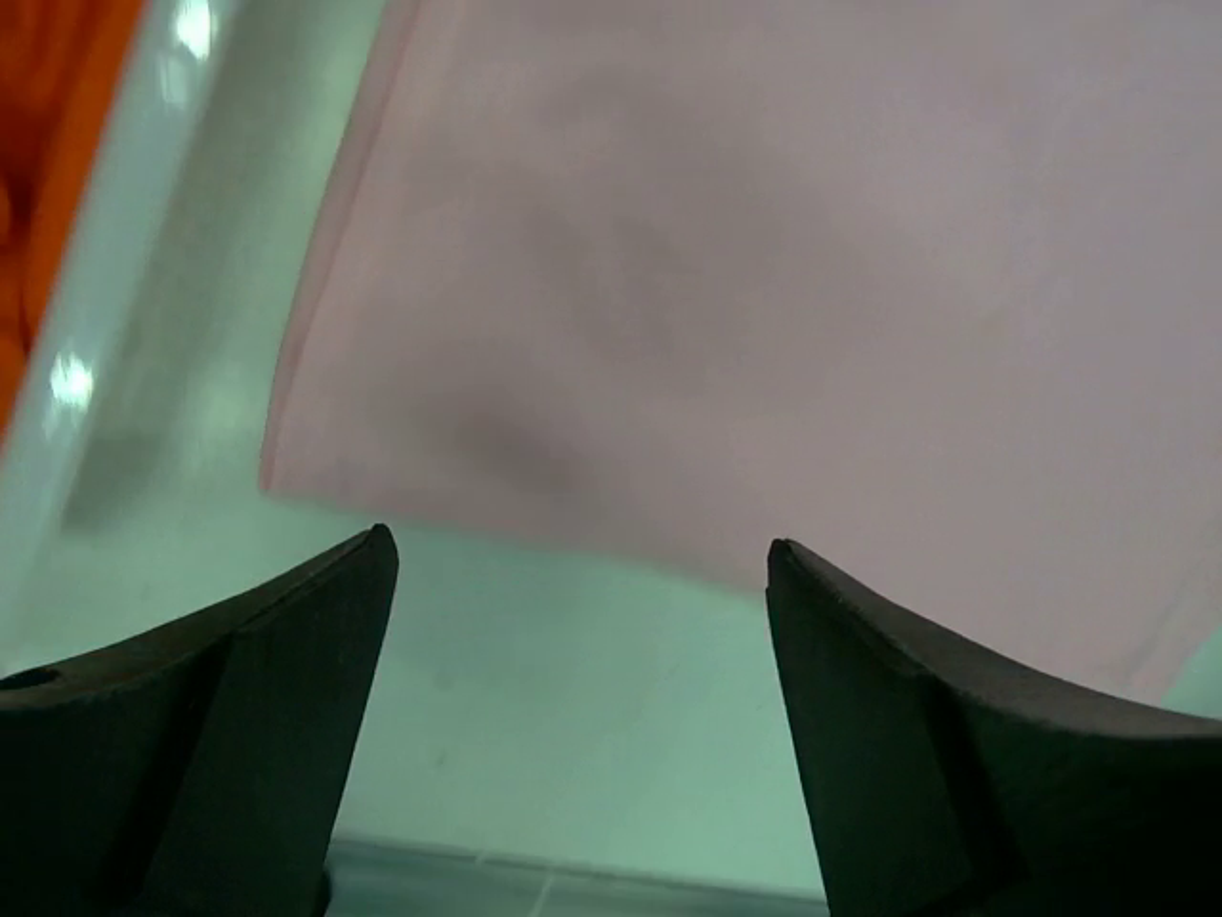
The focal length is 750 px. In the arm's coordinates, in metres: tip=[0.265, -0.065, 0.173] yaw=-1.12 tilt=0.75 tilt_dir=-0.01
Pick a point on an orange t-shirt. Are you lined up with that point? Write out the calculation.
Orange t-shirt: at (62, 46)
Going straight down, the gripper lands at: (443, 423)
Offset right in the image ≈ -0.098 m
Offset up in the image ≈ 0.110 m
Image right, in the arm's axes = (cos(yaw), sin(yaw)) = (cos(-1.12), sin(-1.12)) = (0.436, -0.900)
Image up, in the arm's axes = (-sin(yaw), cos(yaw)) = (0.900, 0.436)
Move = offset right × image right + offset up × image up = -0.098 × (0.436, -0.900) + 0.110 × (0.900, 0.436) = (0.056, 0.136) m
Goal = tip + move = (0.265, -0.065) + (0.056, 0.136) = (0.321, 0.071) m
Length of the move = √(0.056² + 0.136²) = 0.147 m
Lined up (within 0.02 m)? 0.147 ≥ 0.02, so no
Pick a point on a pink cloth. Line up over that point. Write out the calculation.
Pink cloth: at (680, 281)
Going straight down, the gripper lands at: (443, 423)
Offset right in the image ≈ 0.098 m
Offset up in the image ≈ 0.055 m
Image right, in the arm's axes = (cos(yaw), sin(yaw)) = (cos(-1.12), sin(-1.12)) = (0.436, -0.900)
Image up, in the arm's axes = (-sin(yaw), cos(yaw)) = (0.900, 0.436)
Move = offset right × image right + offset up × image up = 0.098 × (0.436, -0.900) + 0.055 × (0.900, 0.436) = (0.092, -0.064) m
Goal = tip + move = (0.265, -0.065) + (0.092, -0.064) = (0.357, -0.129) m
Length of the move = √(0.092² + (-0.064)²) = 0.112 m
Lined up to begin with (within 0.02 m)? 0.112 ≥ 0.02, so no
